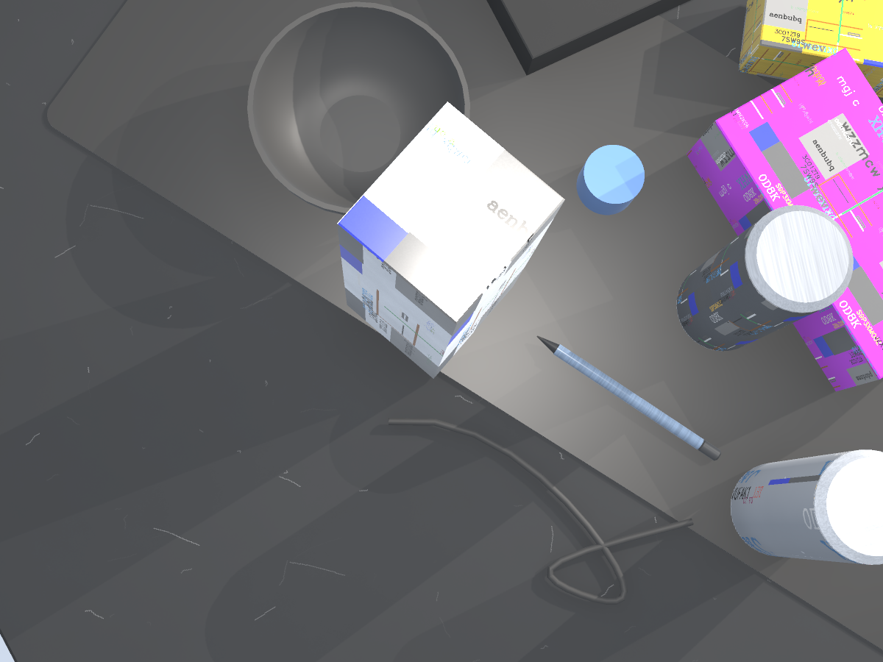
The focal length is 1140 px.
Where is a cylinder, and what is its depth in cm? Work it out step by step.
Pixel: (610, 179)
Endpoints: (587, 207), (632, 151)
Size in the image = sqrt((632 - 587)**2 + (207 - 151)**2) = 72 px
Real size ~ 4.1 cm
Distance = focal length * real size / size in the image = 1140 * 4.1 / 72 = 64.9 cm
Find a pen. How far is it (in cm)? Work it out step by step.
Pixel: (632, 399)
Endpoints: (537, 336), (719, 456)
Size in the image = sqrt((719 - 537)**2 + (456 - 336)**2) = 218 px
Real size ~ 12.5 cm
Distance = focal length * real size / size in the image = 1140 * 12.5 / 218 = 65.4 cm
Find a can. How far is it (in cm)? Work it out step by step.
Pixel: (814, 507)
Endpoints: (806, 457), (806, 558)
Size in the image = 558 - 457 = 101 px
Real size ~ 5.1 cm
Distance = focal length * real size / size in the image = 1140 * 5.1 / 101 = 57.6 cm
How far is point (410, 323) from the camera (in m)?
0.55
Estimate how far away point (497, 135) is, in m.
0.68
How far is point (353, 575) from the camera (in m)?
0.64
